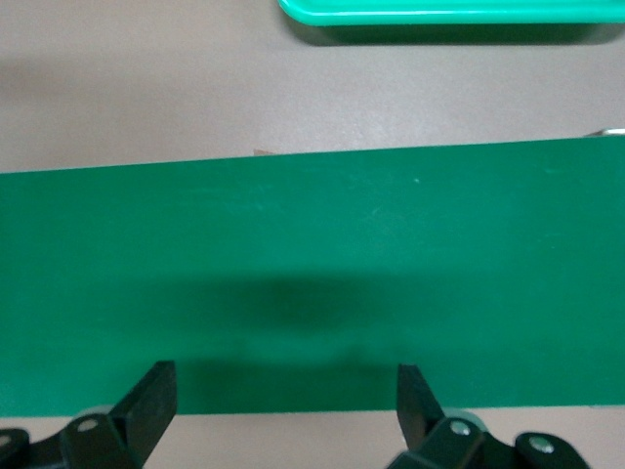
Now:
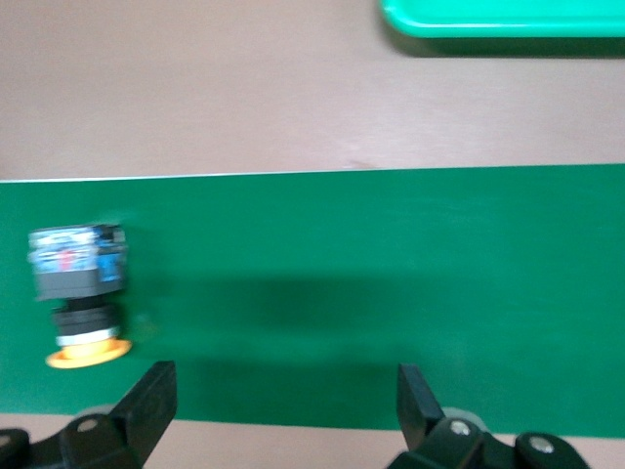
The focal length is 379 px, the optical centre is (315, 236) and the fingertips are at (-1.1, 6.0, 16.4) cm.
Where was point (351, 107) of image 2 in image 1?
[253, 97]
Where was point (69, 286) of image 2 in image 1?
out of view
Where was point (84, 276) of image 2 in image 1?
out of view
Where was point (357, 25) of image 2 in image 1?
[256, 15]
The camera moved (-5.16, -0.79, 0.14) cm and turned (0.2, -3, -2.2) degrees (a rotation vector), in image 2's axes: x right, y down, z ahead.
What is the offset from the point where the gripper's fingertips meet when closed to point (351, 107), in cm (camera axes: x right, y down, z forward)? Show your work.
In image 1: (253, 97)
Lens distortion: small
Corrected for the turn = (253, 97) rotated by (-0.2, 3, 2.2) degrees = (279, 98)
Shift in x = 279 - 351 = -72 px
Pixels from centre = 279 - 315 = -36 px
Depth = (focal length * move right - pixels from centre * move ahead) / shift = (379 * (-5.16) - (-36) * 0.14) / (-72) = (-1955.64 - (-5.04)) / (-72) = -1950.6 / (-72) = 27.1 cm
Right of the camera = (x - centre x) * depth / focal length = (351 - 315) * 27.1 / 379 = 2.6 cm
Down from the camera = (y - centre y) * depth / focal length = (107 - 236) * 27.1 / 379 = -9.2 cm
Offset = (right, down, depth) - fingertips = (2.6, -9.2, 27.1) - (-1.1, 6.0, 16.4) = (3.7, -15.2, 10.7) cm
If I closed now, would that point be between the fingertips? no
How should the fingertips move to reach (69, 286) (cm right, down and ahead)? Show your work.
In image 1: out of view, so can't triangulate
Depth by eye: about 21.1 cm
Right of the camera: about -13.8 cm
Down from the camera: about 2.9 cm
Offset = (right, down, depth) - fingertips = (-13.8, 2.9, 21.1) - (-1.1, 6.0, 16.4) = (-12.7, -3.1, 4.7) cm
If I closed now, would that point be between the fingertips? no
